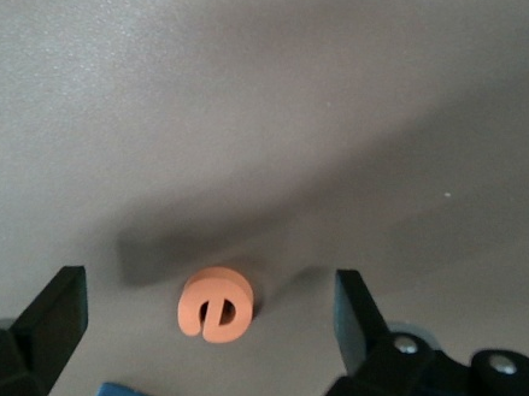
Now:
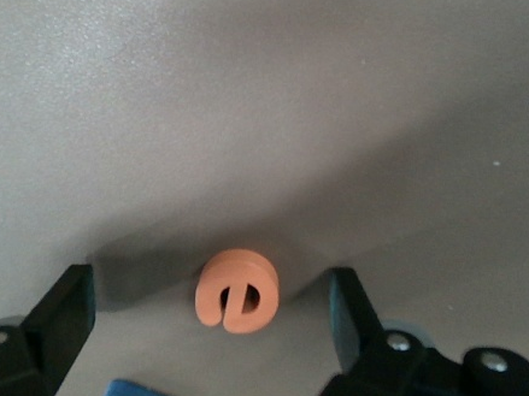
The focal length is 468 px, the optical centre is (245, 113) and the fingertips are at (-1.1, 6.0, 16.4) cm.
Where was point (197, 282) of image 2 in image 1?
[180, 295]
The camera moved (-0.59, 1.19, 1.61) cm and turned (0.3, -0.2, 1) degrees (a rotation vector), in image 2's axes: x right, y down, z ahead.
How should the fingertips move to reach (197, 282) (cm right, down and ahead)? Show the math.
In image 1: (180, 295)
Lens distortion: small
With the camera's turn undone = (180, 295) rotated by (-0.3, 0.2, -1) degrees = (185, 299)
Disparity in y = 299 - 282 = 17 px
Pixels from centre = 299 - 113 = 186 px
Depth = (focal length * move down - pixels from centre * move ahead) / disparity = (468 * 1.19 - 186 * 1.61) / 17 = (556.92 - 299.46) / 17 = 257.46 / 17 = 15.1 cm
Right of the camera = (x - centre x) * depth / focal length = (197 - 245) * 15.1 / 468 = -1.5 cm
Down from the camera = (y - centre y) * depth / focal length = (282 - 113) * 15.1 / 468 = 5.5 cm
From the fingertips = (right, down, depth) - fingertips = (-1.5, 5.5, 15.1) - (-1.1, 6.0, 16.4) = (-0.4, -0.5, -1.3) cm
Between the fingers? yes
